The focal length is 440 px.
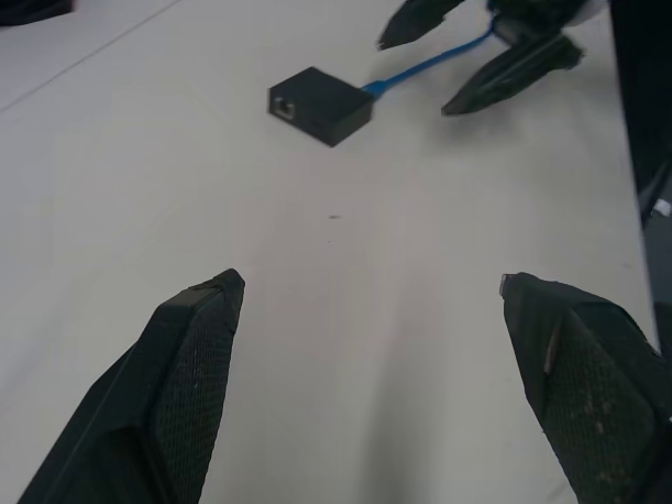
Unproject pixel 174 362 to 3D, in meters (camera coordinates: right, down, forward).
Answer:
(-0.024, 0.017, 0.065)

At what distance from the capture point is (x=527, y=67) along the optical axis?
0.769 feet

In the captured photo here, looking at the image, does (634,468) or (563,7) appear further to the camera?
(563,7)

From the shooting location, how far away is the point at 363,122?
286 mm

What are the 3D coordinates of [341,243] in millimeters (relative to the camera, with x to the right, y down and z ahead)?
(3, -4, 221)

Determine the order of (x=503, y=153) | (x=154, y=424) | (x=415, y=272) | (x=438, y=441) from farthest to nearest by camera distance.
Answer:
(x=503, y=153), (x=415, y=272), (x=438, y=441), (x=154, y=424)

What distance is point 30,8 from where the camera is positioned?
13.25 inches

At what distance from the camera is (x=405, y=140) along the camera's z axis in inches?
11.11

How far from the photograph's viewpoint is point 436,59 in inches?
13.54

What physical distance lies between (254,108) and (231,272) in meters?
0.21

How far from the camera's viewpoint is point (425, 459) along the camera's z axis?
158mm

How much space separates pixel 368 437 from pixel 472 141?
0.675 ft

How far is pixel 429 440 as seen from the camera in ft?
0.54

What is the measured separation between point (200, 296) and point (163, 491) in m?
0.03

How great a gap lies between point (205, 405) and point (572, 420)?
62mm

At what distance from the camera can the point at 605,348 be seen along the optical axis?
0.211 feet

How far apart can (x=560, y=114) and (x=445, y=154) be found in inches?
4.28

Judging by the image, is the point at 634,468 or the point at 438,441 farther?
the point at 438,441

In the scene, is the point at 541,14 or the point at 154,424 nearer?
the point at 154,424

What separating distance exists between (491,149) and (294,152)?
129 millimetres

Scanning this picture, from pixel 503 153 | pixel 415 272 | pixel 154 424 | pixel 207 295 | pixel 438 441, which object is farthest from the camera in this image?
pixel 503 153

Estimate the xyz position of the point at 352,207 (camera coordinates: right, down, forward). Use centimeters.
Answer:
(0.9, -2.5, 24.0)

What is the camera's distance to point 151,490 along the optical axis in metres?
0.06
